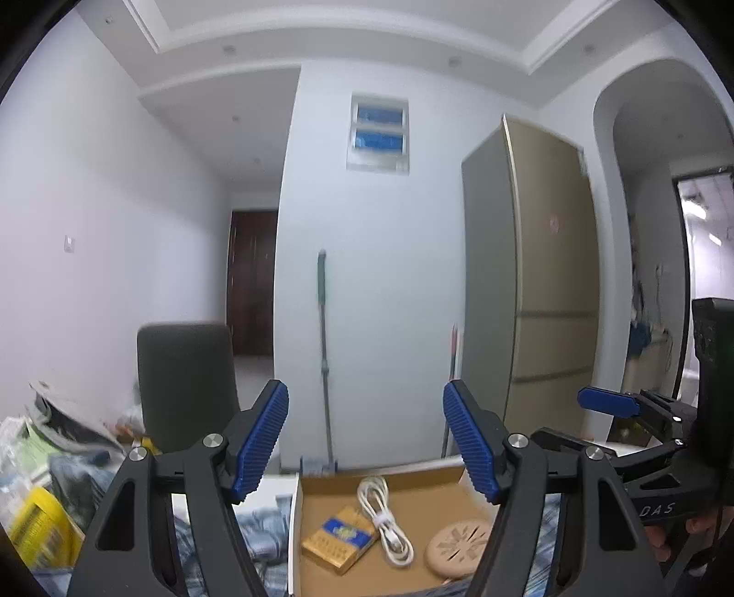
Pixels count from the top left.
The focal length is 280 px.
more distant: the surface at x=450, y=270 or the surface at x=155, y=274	The surface at x=155, y=274.
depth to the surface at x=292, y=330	1.31 m.
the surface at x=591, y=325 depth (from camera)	0.97 m.
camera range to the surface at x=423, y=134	1.33 m.
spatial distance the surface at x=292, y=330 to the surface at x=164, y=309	1.68 m.
